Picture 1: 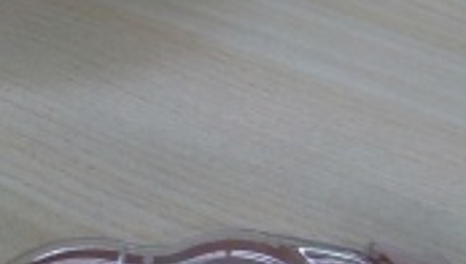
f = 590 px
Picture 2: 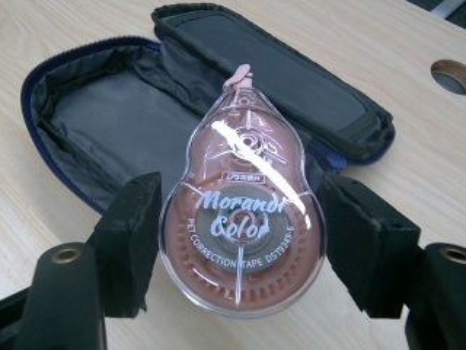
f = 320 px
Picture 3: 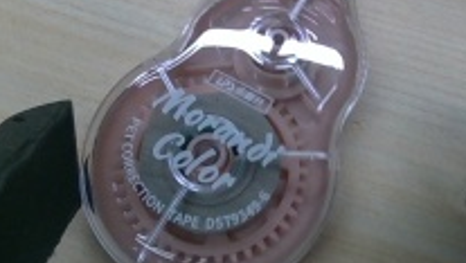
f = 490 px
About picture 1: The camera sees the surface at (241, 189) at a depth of 12.7 centimetres.
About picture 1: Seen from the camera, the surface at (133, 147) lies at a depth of 12.8 centimetres.
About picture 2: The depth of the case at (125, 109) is 25.1 centimetres.
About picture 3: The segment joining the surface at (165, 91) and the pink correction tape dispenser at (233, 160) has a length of 1.8 centimetres.
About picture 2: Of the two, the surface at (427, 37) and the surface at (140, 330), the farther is the surface at (427, 37).
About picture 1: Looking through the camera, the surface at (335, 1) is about 15.3 centimetres away.
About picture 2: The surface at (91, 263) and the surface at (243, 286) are 4.0 centimetres apart.
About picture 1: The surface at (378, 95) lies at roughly 14.2 centimetres from the camera.
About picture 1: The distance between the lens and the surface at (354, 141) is 13.6 centimetres.
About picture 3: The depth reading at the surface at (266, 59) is 8.9 centimetres.
